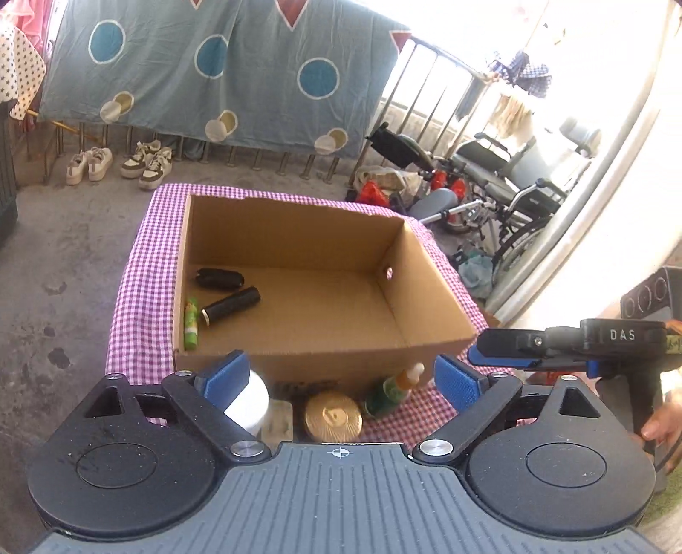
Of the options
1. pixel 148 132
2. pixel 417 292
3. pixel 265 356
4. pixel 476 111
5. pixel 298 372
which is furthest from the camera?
pixel 476 111

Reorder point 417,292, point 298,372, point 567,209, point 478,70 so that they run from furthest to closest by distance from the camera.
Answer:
point 478,70 → point 567,209 → point 417,292 → point 298,372

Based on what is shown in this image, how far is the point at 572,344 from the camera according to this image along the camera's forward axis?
0.140m

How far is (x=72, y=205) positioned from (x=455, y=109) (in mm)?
1999

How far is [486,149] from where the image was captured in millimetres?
1472

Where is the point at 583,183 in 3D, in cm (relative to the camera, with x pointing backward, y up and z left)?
(-91.4, 36.9, -91.3)

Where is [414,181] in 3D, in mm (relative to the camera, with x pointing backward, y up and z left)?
(-1631, 533, -389)

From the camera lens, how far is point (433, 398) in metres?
0.376

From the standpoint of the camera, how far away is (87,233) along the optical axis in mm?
872

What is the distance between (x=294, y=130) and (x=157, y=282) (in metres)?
1.328

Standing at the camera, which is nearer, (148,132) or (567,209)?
(567,209)

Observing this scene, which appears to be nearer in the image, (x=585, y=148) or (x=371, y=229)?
(x=371, y=229)

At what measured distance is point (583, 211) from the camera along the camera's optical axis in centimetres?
92.2

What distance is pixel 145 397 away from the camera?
0.077m

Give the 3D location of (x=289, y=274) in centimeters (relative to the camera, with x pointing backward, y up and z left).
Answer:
(-44.2, 0.9, 7.3)

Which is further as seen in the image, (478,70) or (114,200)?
(478,70)

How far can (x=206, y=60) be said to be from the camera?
1054mm

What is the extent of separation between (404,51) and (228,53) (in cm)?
85.3

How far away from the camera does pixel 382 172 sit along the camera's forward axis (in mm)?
1649

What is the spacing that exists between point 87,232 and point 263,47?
3.450ft

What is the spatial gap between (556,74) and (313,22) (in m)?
1.386

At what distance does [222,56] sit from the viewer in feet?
3.502

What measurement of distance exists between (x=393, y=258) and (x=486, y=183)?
100.9 cm
